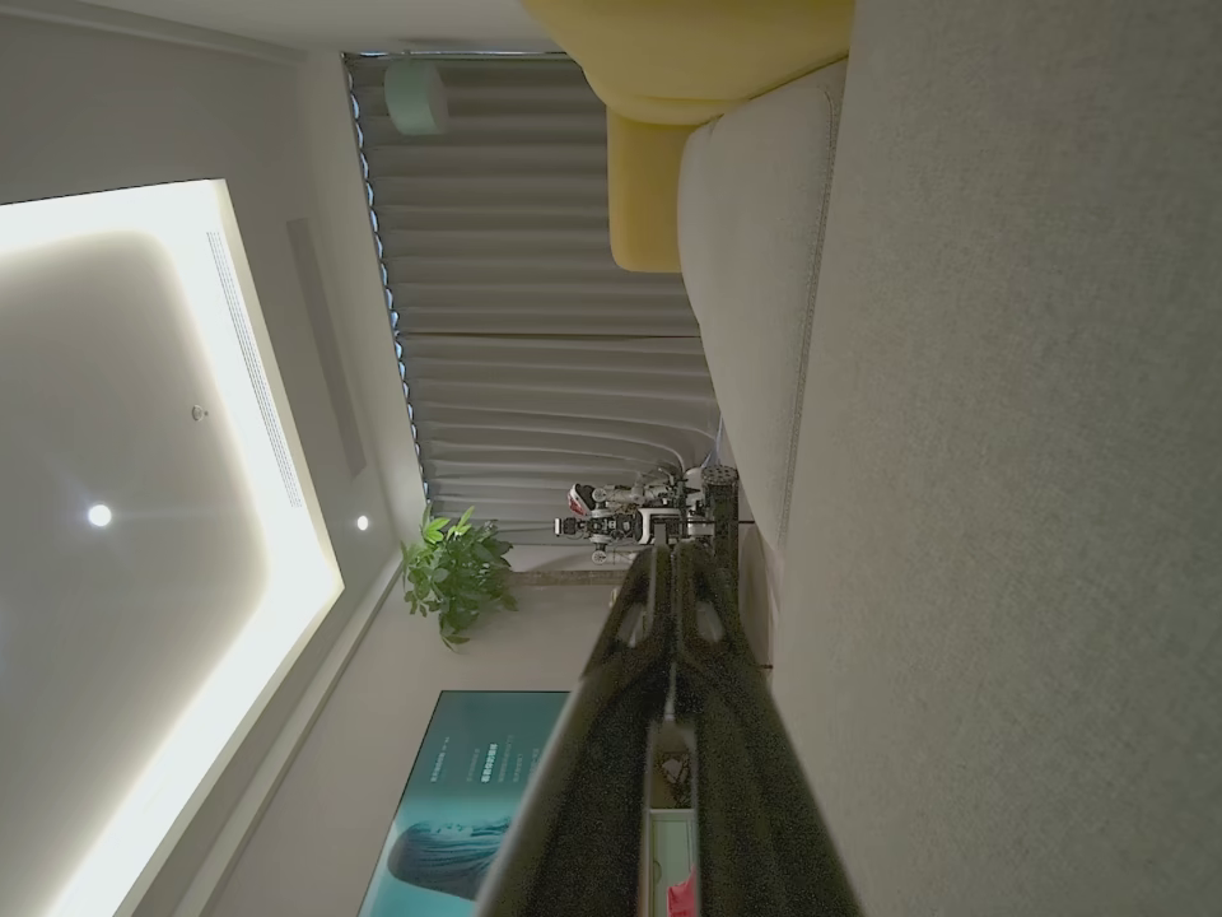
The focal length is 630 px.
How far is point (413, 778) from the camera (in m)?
2.884
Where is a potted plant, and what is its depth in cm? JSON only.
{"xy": [456, 572], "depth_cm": 381.2}
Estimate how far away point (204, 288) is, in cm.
274.3
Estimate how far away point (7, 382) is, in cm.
189.2
